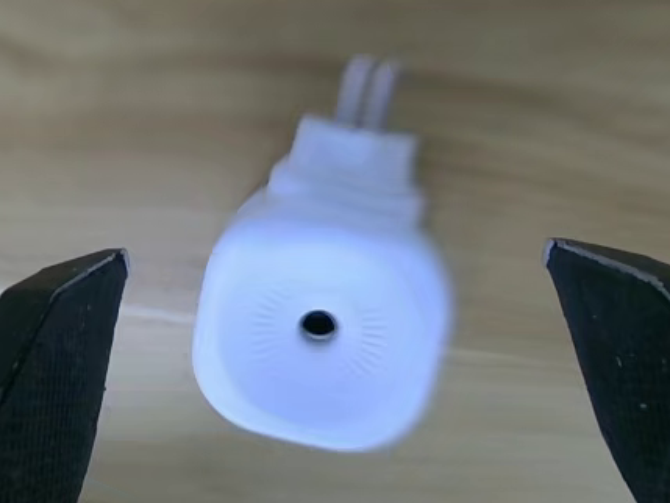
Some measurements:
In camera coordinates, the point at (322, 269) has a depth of 12 cm.
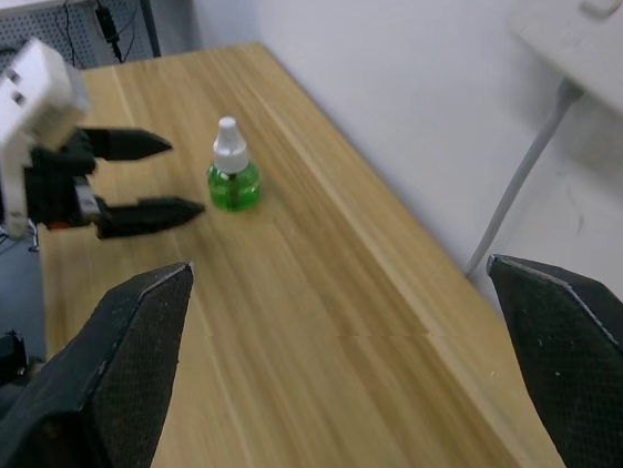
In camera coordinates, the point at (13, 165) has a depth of 25 cm.
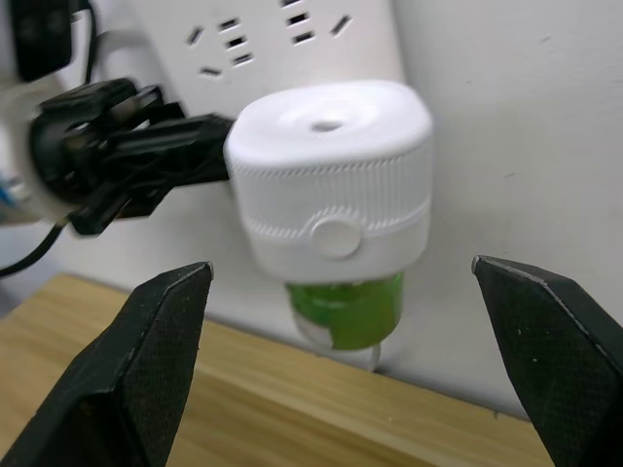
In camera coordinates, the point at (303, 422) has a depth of 31 cm.
